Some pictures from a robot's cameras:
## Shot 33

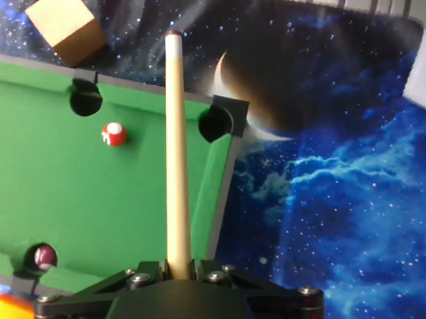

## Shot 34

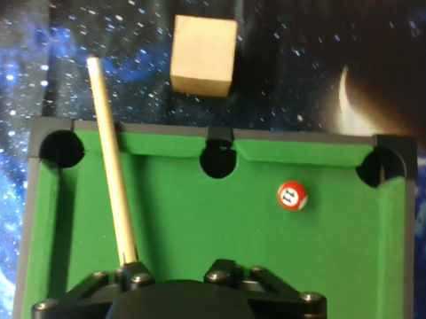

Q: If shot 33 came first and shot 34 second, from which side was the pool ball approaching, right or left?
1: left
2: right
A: 1
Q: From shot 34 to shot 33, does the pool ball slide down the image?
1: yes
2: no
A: 2
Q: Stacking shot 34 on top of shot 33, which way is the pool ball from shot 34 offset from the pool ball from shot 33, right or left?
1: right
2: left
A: 1
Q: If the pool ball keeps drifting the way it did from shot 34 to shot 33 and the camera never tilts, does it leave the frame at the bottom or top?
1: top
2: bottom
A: 1
